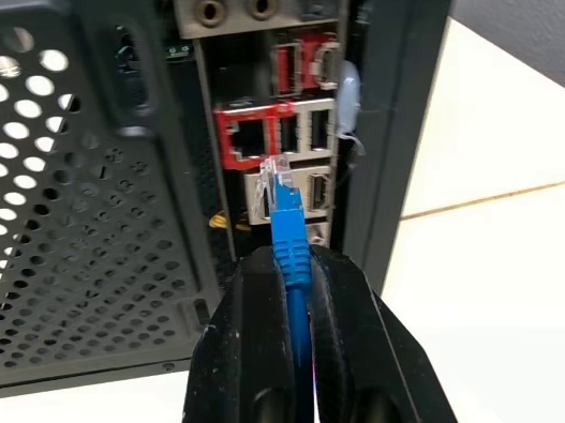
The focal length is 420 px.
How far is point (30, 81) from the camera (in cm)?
10.0
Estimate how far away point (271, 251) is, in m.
0.088
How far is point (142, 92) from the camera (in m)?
0.112
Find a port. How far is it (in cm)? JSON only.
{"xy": [320, 117], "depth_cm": 12.3}
